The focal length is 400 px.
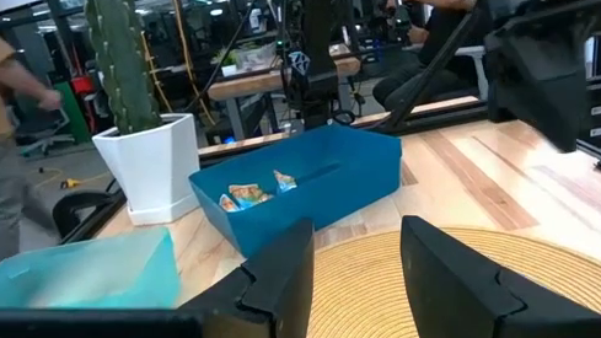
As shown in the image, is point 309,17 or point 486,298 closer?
point 486,298

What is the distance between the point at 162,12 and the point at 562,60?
4219 millimetres

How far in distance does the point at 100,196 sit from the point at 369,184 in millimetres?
464

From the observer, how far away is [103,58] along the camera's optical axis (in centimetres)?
55.3

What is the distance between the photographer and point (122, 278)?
446 mm

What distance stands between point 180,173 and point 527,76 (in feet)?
1.61

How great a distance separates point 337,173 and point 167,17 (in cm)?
397.3

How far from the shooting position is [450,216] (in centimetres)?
45.7

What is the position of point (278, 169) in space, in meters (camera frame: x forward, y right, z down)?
(0.643, -0.035, 0.000)

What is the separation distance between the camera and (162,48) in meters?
4.00

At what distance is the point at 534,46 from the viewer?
25.3 cm

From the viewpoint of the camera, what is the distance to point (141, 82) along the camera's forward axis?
0.58 m

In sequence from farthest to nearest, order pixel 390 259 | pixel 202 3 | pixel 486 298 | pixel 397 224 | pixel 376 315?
pixel 202 3 → pixel 397 224 → pixel 390 259 → pixel 376 315 → pixel 486 298

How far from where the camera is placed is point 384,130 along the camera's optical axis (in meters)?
0.76

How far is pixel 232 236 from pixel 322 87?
1.128 feet

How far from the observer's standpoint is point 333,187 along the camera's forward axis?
1.604ft

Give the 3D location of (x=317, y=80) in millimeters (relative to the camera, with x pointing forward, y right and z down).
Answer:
(690, 31, -153)

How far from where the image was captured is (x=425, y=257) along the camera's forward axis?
8.3 centimetres

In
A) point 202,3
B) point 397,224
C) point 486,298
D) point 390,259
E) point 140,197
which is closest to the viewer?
point 486,298

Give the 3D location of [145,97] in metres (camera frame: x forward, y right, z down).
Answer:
(0.585, -0.222, -0.103)

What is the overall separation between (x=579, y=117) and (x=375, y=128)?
1.700ft

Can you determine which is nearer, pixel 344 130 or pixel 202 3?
pixel 344 130
